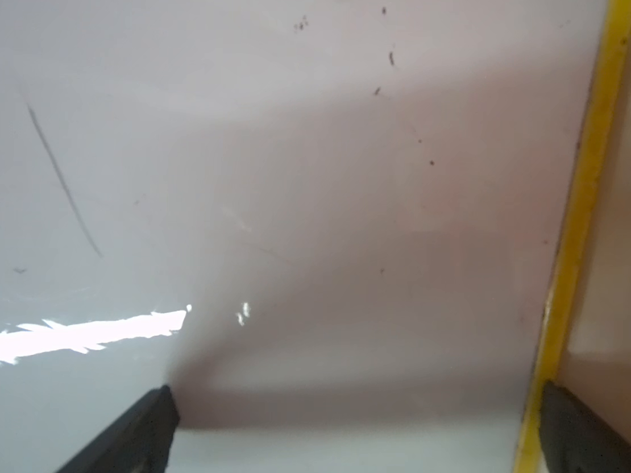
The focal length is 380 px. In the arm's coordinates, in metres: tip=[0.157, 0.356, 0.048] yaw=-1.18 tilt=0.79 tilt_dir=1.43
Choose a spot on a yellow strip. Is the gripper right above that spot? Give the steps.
Yellow strip: pixel (556, 319)
Where the gripper would land: (367, 406)
Offset right in the image ≈ 0.036 m
Offset up in the image ≈ 0.023 m
Image right, in the arm's axes = (cos(yaw), sin(yaw)) = (cos(-1.18), sin(-1.18)) = (0.381, -0.925)
Image up, in the arm's axes = (-sin(yaw), cos(yaw)) = (0.925, 0.381)
Move = offset right × image right + offset up × image up = 0.036 × (0.381, -0.925) + 0.023 × (0.925, 0.381) = (0.035, -0.025) m
New position = tip + move = (0.157, 0.356) + (0.035, -0.025) = (0.192, 0.331) m
Length of the move = √(0.035² + (-0.025)²) = 0.043 m
Lined up (within 0.02 m)? 0.043 ≥ 0.02, so no
